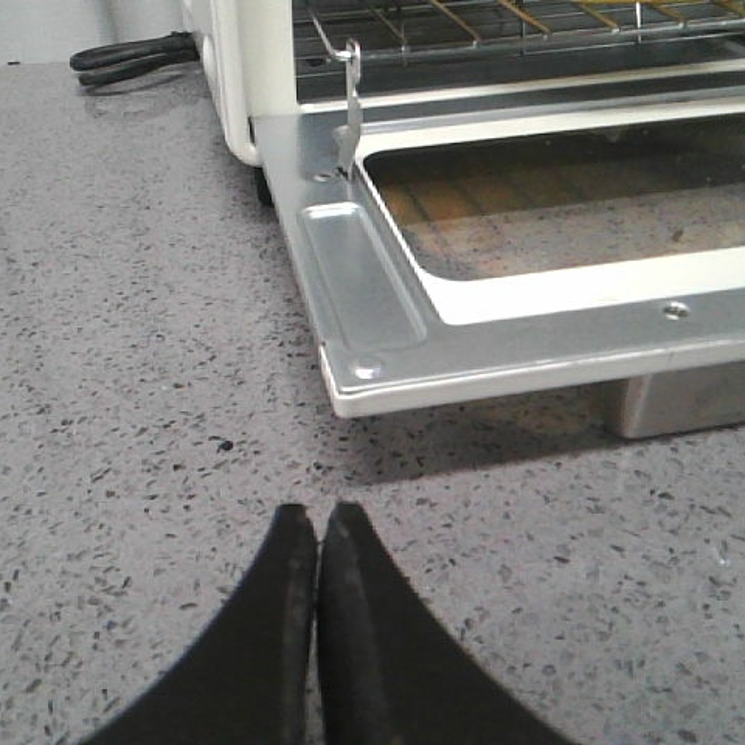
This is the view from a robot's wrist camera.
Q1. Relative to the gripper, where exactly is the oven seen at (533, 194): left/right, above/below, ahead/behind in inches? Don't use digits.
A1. three inches right, one inch up and eight inches forward

